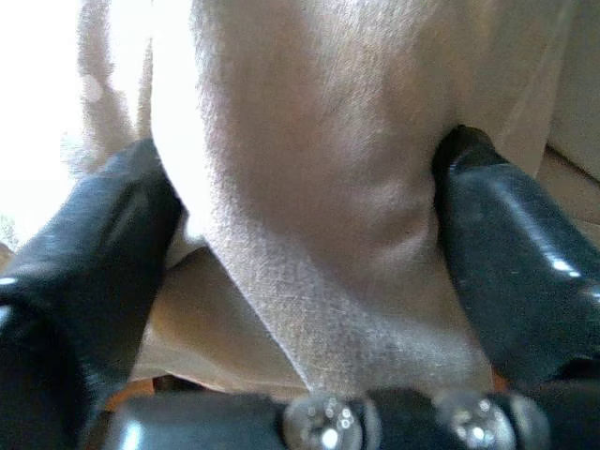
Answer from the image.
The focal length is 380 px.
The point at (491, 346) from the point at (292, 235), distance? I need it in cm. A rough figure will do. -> 4 centimetres
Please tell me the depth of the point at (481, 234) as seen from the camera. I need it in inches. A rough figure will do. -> 3 inches
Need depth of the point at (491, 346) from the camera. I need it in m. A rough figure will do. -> 0.07 metres
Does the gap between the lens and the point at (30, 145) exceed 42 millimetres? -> Yes
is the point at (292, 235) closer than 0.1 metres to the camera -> Yes
